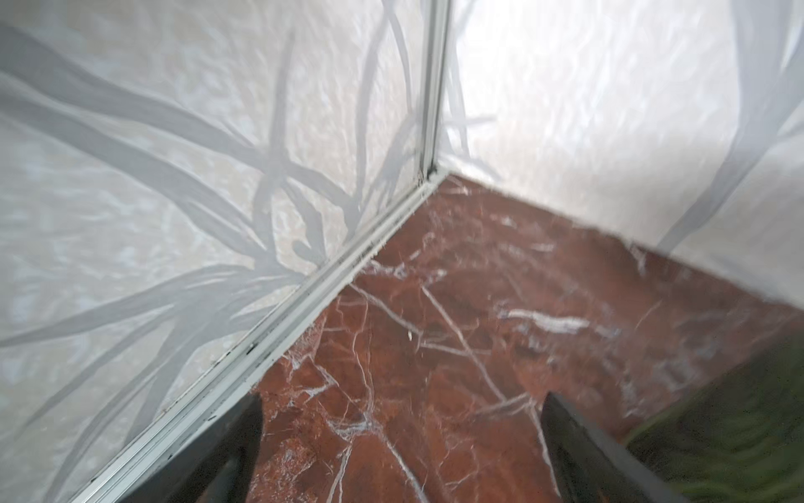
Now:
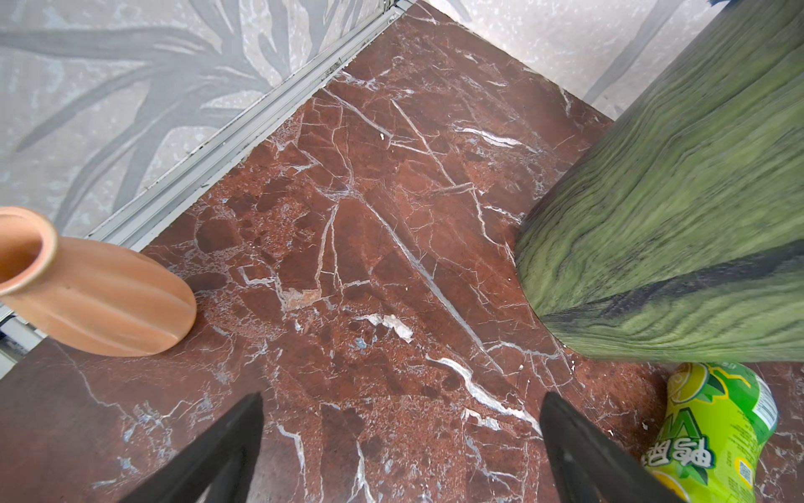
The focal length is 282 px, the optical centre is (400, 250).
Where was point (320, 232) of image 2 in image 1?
[324, 498]
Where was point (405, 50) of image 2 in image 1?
[436, 227]
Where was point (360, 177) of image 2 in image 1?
[381, 398]
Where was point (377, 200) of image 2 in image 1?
[402, 434]
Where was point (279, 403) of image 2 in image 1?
out of view
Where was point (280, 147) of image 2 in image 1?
[296, 365]
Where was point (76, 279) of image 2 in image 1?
out of view
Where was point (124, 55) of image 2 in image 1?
[152, 306]
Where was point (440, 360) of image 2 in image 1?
out of view
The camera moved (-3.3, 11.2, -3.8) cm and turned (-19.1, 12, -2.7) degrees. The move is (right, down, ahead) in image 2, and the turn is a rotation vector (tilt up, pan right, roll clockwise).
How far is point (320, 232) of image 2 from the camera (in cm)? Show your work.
Match in image 1: (324, 498)
Lens distortion: small, but non-square pixels can throw off triangulation
Depth by eye ~ 28.2 cm
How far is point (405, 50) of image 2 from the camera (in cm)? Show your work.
Match in image 1: (436, 227)
Lens distortion: small, but non-square pixels can throw off triangulation
Depth by eye ~ 41.8 cm
